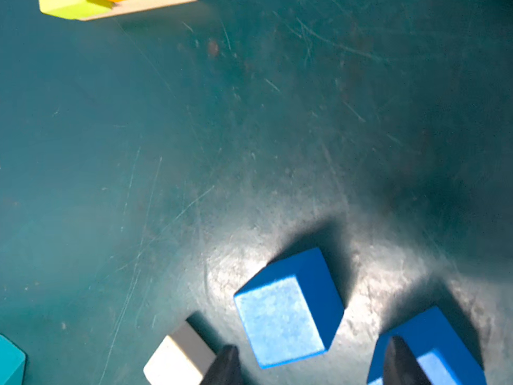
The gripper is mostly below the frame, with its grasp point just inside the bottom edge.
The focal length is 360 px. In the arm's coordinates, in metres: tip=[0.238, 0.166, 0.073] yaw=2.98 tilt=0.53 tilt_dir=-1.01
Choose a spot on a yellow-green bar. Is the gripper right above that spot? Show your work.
Yellow-green bar: at (68, 0)
Where the gripper would land: (350, 271)
Gap right in the image: about -0.119 m
Gap up in the image: about 0.111 m
Image right, in the arm's axes = (cos(yaw), sin(yaw)) = (cos(2.98), sin(2.98)) = (-0.987, 0.161)
Image up, in the arm's axes = (-sin(yaw), cos(yaw)) = (-0.161, -0.987)
Move = gap right * image right + gap up * image up = -0.119 * (-0.987, 0.161) + 0.111 * (-0.161, -0.987) = (0.100, -0.129) m
New position = tip + move = (0.238, 0.166) + (0.100, -0.129) = (0.338, 0.037) m
Length of the move = sqrt(0.100^2 + (-0.129)^2) = 0.163 m
Lined up (within 0.02 m)? 0.163 >= 0.02, so no
